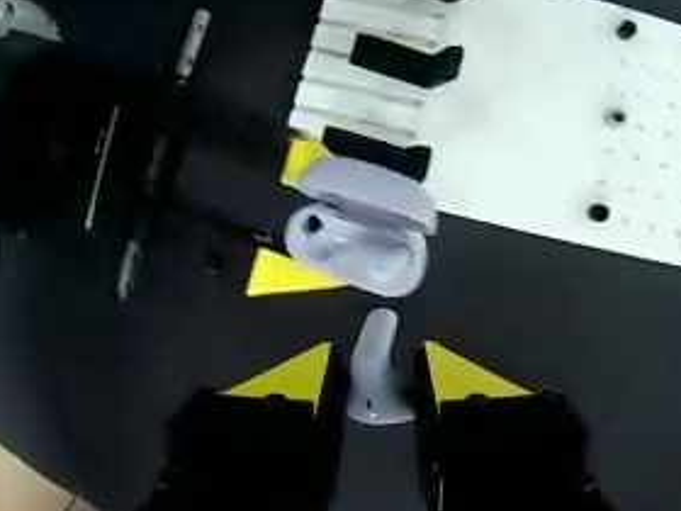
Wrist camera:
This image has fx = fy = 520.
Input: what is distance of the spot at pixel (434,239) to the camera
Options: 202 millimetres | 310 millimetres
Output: 310 millimetres
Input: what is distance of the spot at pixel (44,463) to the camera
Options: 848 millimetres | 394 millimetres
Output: 394 millimetres
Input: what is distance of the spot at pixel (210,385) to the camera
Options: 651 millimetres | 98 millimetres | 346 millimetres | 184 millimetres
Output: 346 millimetres
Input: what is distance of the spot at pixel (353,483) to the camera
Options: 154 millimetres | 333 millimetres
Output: 333 millimetres
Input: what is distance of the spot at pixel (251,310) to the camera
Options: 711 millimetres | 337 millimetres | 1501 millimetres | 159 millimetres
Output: 337 millimetres
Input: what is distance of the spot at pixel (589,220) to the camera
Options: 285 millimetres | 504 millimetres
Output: 285 millimetres
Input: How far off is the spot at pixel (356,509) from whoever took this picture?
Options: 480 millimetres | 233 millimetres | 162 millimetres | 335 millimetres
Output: 335 millimetres
